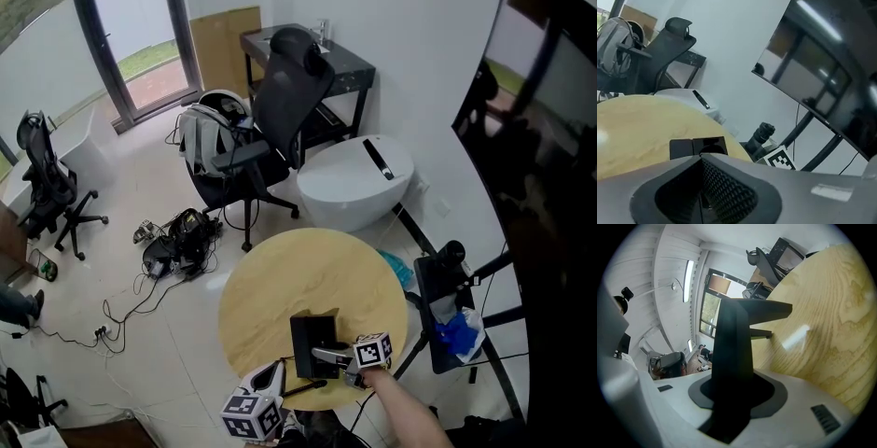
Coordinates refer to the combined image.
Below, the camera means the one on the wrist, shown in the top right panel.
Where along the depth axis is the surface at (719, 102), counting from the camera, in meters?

About 1.270 meters

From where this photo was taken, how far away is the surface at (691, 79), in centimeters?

About 136.1 centimeters

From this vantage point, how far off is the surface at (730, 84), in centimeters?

About 120.0 centimeters

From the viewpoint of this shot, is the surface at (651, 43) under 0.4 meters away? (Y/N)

N

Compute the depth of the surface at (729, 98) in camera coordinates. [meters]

About 1.225 meters

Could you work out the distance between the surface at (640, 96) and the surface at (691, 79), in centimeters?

About 108.7 centimeters

